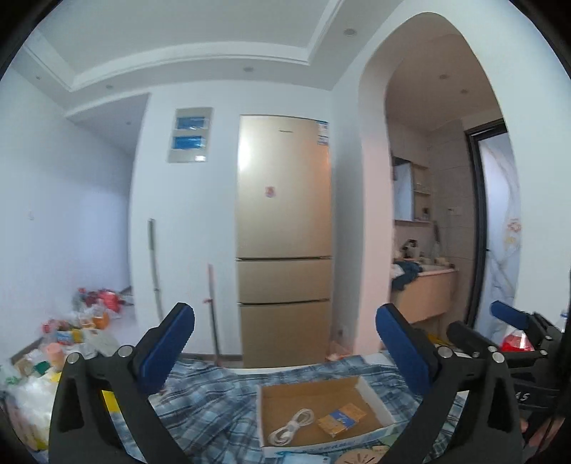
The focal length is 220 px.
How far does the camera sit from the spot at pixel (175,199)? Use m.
~1.52 m
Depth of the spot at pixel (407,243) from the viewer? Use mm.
~1739 mm
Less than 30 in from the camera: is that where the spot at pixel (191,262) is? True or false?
False
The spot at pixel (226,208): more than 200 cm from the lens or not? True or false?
False
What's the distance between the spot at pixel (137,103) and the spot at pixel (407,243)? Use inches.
~118 in
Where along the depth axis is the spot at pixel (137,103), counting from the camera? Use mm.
~1547 mm
